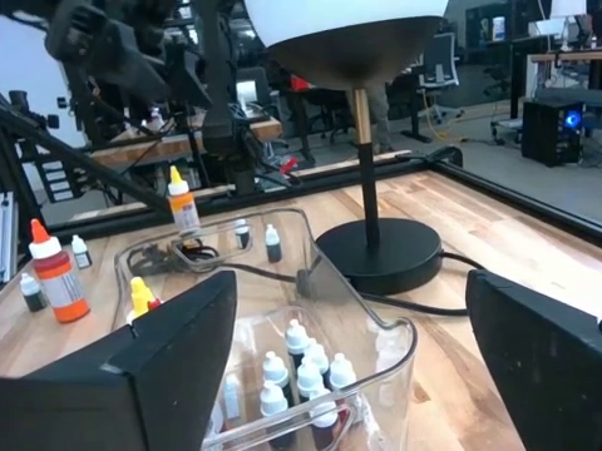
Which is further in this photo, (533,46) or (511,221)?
(533,46)

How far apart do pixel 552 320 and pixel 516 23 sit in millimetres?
4500

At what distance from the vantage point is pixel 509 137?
3978mm

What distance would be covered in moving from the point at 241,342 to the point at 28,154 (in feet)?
1.800

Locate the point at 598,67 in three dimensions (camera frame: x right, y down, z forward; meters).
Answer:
(2.392, -1.275, 3.116)

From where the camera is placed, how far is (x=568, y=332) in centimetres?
7.0

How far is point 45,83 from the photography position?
3.040 meters

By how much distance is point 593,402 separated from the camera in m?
0.065

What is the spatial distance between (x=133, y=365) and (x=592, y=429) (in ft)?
0.244

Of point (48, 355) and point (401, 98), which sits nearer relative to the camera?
point (48, 355)

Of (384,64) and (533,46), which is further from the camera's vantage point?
(533,46)

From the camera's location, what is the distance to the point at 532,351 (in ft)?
0.259

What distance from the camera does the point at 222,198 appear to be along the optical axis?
780 millimetres

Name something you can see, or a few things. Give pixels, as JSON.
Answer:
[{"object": "tray", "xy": [337, 312]}]

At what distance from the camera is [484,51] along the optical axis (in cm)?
402.1

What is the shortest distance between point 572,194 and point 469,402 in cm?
293.9

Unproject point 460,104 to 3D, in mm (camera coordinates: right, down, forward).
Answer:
(1704, -1288, 4248)

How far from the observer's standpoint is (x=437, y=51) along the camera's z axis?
12.217ft
